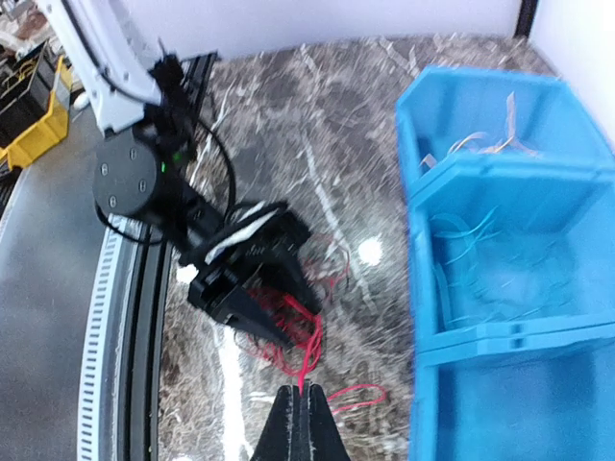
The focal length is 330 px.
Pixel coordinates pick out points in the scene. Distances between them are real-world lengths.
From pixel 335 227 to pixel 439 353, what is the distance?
197mm

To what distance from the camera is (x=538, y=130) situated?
0.36 meters

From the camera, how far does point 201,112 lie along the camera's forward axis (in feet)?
1.77

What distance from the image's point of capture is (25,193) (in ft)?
1.78

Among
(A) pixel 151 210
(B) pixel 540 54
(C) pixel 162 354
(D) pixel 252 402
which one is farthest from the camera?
(B) pixel 540 54

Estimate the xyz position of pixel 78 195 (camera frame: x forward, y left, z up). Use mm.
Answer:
(496, 393, 64)

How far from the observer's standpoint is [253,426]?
28.9cm

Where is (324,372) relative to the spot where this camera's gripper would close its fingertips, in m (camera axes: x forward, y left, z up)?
(0.214, -0.025, -0.088)

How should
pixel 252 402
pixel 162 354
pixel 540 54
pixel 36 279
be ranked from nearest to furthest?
1. pixel 252 402
2. pixel 162 354
3. pixel 36 279
4. pixel 540 54

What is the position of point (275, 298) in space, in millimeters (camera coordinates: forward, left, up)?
(345, 25, -71)

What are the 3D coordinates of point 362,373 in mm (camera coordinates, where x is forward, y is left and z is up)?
(300, -63, -140)

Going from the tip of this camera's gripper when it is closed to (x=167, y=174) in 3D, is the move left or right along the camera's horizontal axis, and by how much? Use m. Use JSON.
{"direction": "left", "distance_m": 0.101}

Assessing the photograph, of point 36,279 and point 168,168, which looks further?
point 36,279

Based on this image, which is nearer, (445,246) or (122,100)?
(122,100)

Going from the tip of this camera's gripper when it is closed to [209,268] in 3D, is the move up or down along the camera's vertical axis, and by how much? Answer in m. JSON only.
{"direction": "up", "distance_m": 0.022}

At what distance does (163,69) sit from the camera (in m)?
0.40

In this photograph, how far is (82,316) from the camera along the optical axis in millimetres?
377

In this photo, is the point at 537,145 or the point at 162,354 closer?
the point at 162,354

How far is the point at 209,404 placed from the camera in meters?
0.31

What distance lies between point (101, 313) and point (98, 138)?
1.248 ft

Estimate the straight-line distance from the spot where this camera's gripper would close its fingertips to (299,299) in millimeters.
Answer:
216

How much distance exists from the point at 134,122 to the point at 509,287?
420 millimetres

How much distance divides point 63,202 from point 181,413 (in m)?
0.44

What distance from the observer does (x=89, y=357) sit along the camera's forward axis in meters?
0.35

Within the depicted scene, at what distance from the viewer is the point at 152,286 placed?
385mm

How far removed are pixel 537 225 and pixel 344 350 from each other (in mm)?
264

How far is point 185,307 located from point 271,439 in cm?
32.9
